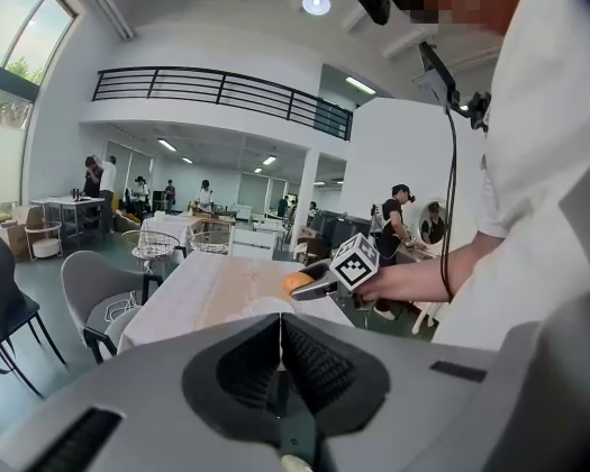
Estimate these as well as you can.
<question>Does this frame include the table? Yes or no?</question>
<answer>yes</answer>
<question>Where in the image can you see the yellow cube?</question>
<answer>no yellow cube visible</answer>
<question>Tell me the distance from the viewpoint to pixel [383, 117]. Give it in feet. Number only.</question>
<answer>9.0</answer>
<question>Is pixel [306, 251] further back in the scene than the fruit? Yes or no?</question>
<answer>yes</answer>
